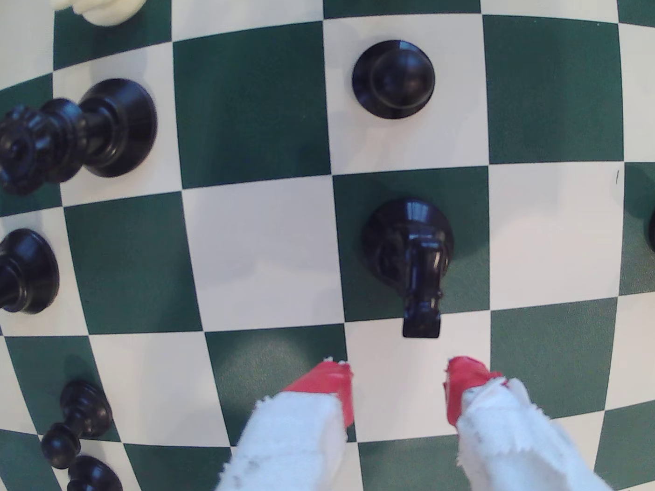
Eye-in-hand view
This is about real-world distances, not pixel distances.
need distance the spot at pixel 548,158 to the spot at pixel 289,341
8.0 centimeters

Could you estimate how far the spot at pixel 494,220 is from the camera?
13.6 centimeters

So how far is the spot at pixel 32,228 from the spot at pixel 494,220?
12.6 centimeters

Between the spot at pixel 506,168 and the spot at pixel 638,432, how far is it?
9.9 centimeters

Compute the depth of the spot at pixel 638,432 in camera coordinates.
15.3 centimeters

